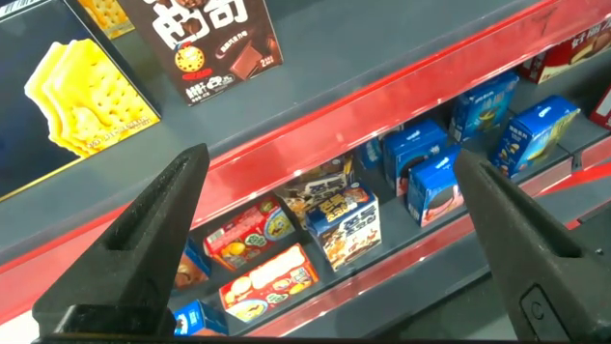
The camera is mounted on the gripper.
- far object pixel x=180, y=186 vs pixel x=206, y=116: Pixel x=206, y=116.
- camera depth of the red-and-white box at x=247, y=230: 569 mm.
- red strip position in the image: x=286, y=152
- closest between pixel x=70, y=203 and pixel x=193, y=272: Pixel x=70, y=203.
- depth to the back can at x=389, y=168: Not in frame.
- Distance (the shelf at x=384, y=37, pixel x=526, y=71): 610 mm.
